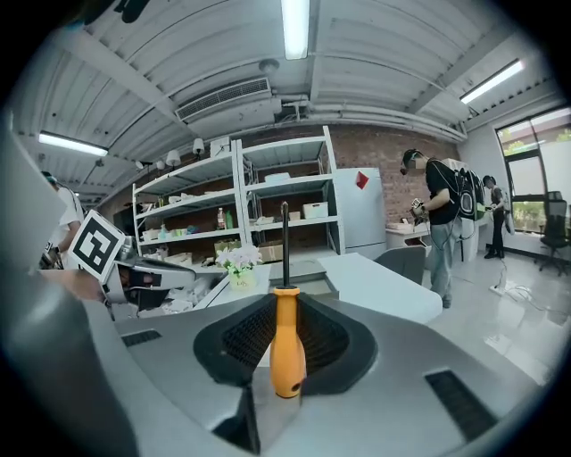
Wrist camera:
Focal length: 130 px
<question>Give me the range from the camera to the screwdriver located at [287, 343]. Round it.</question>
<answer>approximately 10 cm</answer>
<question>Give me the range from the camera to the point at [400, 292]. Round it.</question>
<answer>approximately 34 cm</answer>
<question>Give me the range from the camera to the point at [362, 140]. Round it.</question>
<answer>approximately 177 cm</answer>
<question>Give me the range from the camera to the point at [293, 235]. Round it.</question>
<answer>approximately 193 cm</answer>
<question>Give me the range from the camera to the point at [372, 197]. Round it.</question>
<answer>approximately 128 cm</answer>
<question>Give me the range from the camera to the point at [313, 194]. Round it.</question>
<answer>approximately 185 cm</answer>
